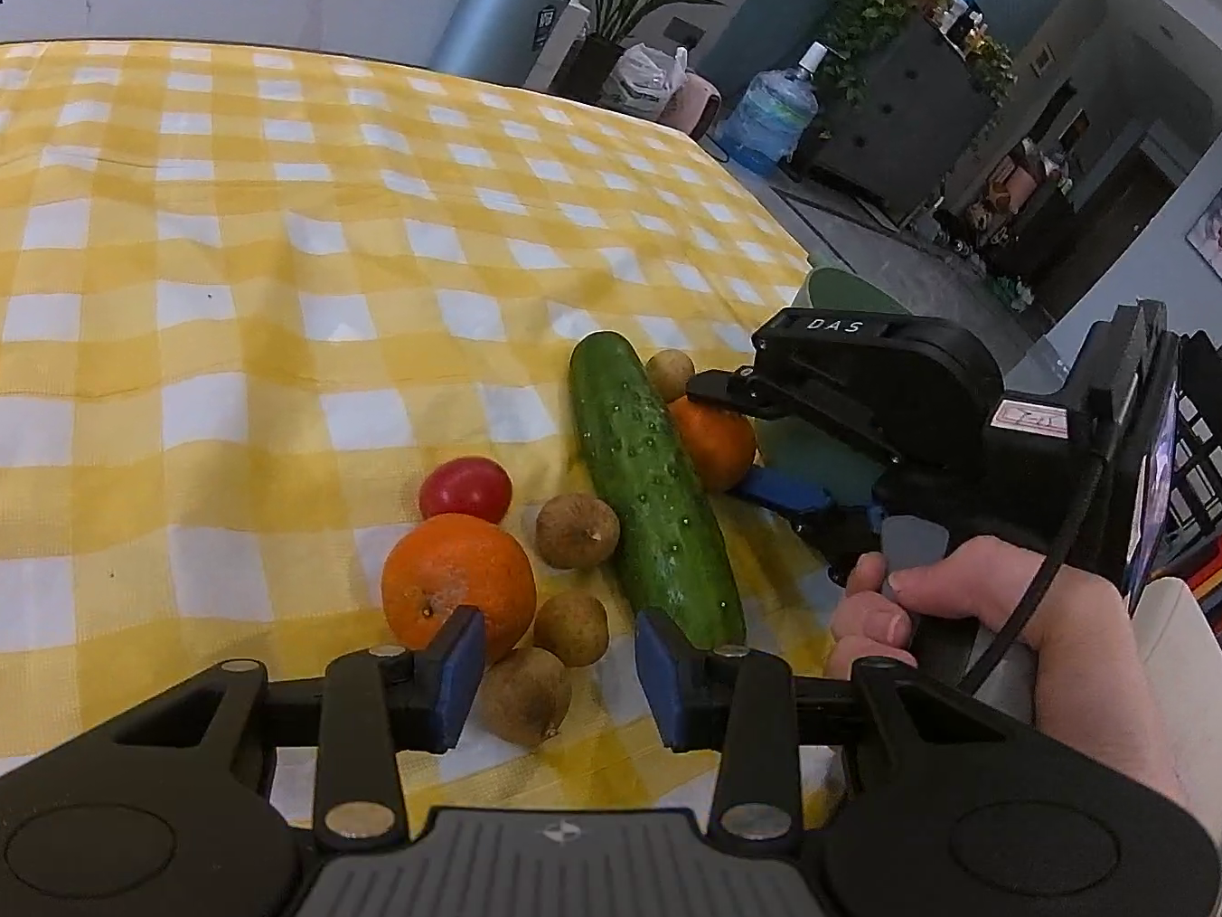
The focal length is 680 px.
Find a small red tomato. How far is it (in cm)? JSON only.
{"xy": [465, 491], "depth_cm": 21.3}
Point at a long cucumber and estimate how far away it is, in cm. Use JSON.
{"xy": [652, 484], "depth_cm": 23.7}
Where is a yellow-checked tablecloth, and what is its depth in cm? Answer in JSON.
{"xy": [197, 294], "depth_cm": 22.7}
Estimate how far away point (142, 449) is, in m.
0.181
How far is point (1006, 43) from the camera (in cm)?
255.4
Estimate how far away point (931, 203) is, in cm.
316.8
